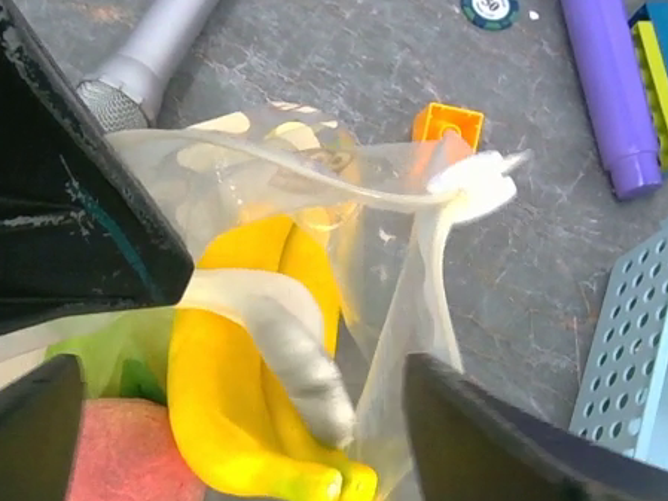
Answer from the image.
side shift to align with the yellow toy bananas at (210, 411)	Left: 11 mm
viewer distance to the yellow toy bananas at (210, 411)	210 mm
